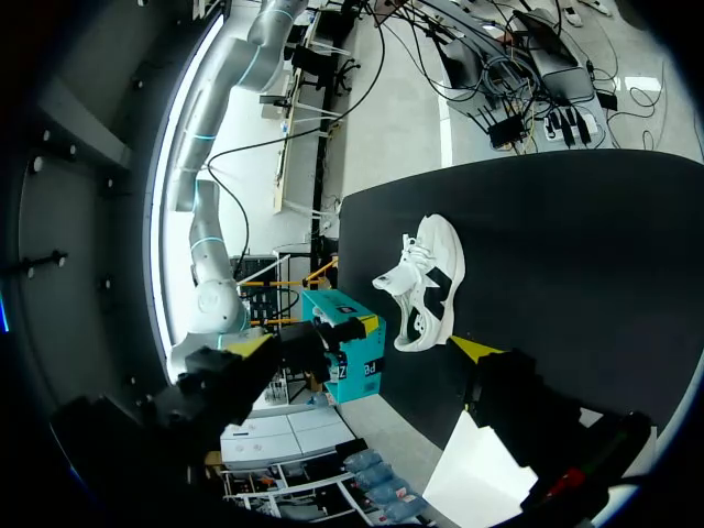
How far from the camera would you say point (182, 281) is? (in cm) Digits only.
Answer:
260.2
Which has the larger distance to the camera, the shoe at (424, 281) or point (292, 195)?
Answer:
point (292, 195)
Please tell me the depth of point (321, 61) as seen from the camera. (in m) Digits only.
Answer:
2.297
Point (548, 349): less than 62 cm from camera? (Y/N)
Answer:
Y
